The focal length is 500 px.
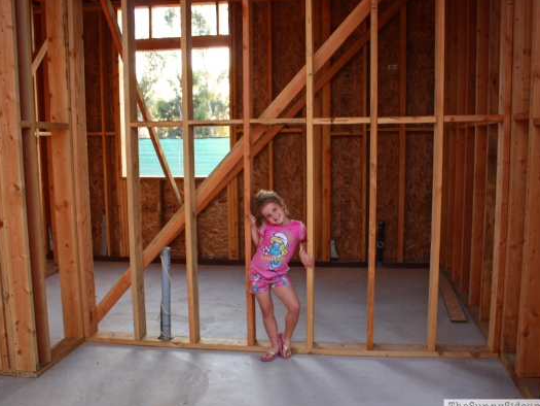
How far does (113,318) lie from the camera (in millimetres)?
5265

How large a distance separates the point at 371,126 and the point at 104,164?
5.09 meters

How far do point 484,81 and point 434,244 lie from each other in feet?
6.59

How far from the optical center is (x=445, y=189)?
682cm

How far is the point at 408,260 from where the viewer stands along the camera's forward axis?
7.44m

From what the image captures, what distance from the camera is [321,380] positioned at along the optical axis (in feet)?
12.4

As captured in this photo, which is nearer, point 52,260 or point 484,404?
point 484,404

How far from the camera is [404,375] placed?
12.7 ft

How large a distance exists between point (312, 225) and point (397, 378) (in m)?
1.36

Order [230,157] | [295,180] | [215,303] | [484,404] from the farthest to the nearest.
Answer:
1. [295,180]
2. [215,303]
3. [230,157]
4. [484,404]

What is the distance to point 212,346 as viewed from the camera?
4.39 meters

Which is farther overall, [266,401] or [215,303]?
[215,303]

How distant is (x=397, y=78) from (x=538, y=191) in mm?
4074

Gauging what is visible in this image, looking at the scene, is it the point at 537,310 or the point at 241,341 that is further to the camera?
the point at 241,341

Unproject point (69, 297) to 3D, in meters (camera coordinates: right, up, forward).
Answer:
(-1.81, -0.85, 4.48)

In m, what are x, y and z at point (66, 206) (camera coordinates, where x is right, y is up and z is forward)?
(-1.78, -0.03, 4.34)

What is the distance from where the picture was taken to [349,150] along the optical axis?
7.35 m

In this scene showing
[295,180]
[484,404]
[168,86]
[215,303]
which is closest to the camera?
[484,404]

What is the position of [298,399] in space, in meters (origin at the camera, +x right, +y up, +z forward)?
(0.20, -1.39, 3.52)

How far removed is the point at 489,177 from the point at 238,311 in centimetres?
295

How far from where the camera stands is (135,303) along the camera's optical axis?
4.51 metres

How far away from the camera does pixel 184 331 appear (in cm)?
488

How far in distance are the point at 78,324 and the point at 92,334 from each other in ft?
0.59
